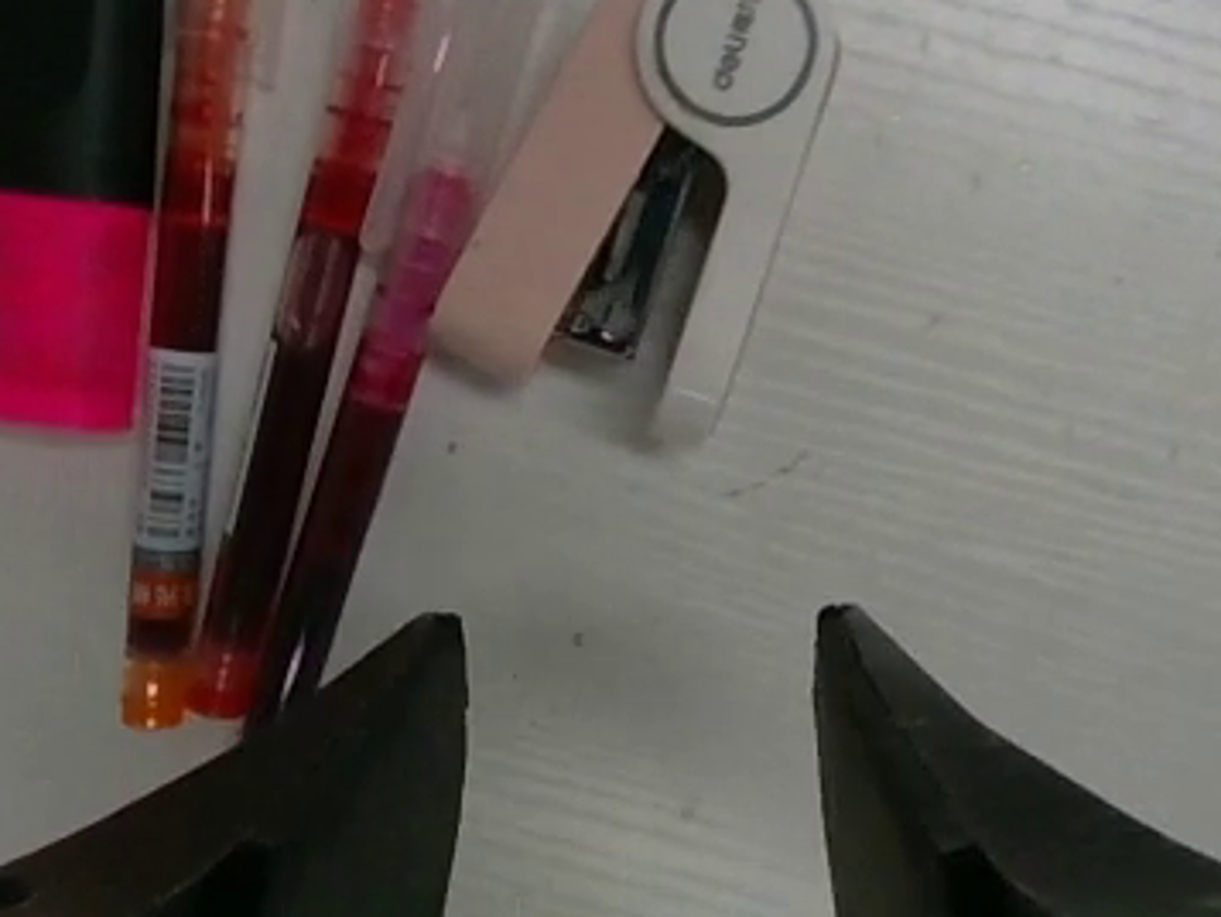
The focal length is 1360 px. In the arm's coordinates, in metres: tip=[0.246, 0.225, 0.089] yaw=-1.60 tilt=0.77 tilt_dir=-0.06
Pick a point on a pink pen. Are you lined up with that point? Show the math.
Pink pen: at (480, 59)
Where the gripper would land if it went straight down: (642, 550)
Gap right in the image ~ -0.022 m
Gap up in the image ~ 0.072 m
Image right, in the arm's axes = (cos(yaw), sin(yaw)) = (cos(-1.60), sin(-1.60)) = (-0.029, -1.000)
Image up, in the arm's axes = (-sin(yaw), cos(yaw)) = (1.000, -0.029)
Move = gap right * image right + gap up * image up = -0.022 * (-0.029, -1.000) + 0.072 * (1.000, -0.029) = (0.073, 0.020) m
Target = tip + move = (0.246, 0.225) + (0.073, 0.020) = (0.319, 0.245) m
Distance to move = sqrt(0.073**2 + 0.020**2) = 0.076 m
Lined up (within 0.02 m)? 0.076 >= 0.02, so no
